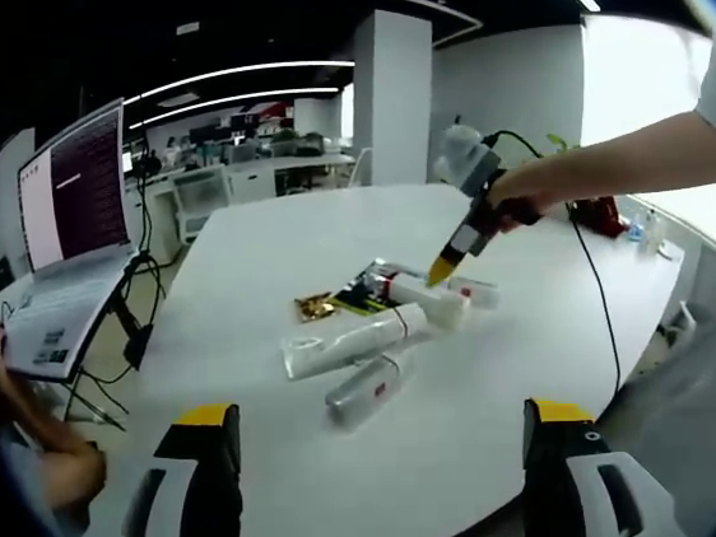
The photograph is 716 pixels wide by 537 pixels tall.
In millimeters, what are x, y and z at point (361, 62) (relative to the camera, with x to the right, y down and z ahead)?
(-23, -2394, 2472)

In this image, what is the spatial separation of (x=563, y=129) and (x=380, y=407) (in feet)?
9.362

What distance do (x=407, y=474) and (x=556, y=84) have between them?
3088 millimetres

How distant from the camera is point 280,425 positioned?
237mm

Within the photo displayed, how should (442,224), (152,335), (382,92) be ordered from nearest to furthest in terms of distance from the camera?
(152,335) < (442,224) < (382,92)

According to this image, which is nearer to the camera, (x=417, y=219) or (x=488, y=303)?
(x=488, y=303)

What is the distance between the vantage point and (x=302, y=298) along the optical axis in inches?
17.44

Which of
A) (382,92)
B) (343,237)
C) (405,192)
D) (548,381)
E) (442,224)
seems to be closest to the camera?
(548,381)

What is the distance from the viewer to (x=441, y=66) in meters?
2.942

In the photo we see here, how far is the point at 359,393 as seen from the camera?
249mm

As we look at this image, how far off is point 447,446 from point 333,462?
111 millimetres

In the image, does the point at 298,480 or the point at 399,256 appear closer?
the point at 298,480

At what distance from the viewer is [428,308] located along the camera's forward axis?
37.5 centimetres

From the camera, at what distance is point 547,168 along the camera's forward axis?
21.7 cm

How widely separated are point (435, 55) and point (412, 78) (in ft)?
4.250

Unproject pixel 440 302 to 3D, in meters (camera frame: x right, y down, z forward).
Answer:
(0.116, 0.047, 0.366)

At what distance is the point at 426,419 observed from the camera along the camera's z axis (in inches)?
9.42

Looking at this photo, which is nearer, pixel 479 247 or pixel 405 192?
pixel 479 247

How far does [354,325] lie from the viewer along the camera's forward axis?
0.358 meters

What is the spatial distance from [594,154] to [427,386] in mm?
316

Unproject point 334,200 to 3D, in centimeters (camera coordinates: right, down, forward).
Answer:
(-9.2, -25.8, 100.2)

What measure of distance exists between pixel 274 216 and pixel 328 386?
27.00 inches

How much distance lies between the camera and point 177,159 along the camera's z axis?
438.6cm
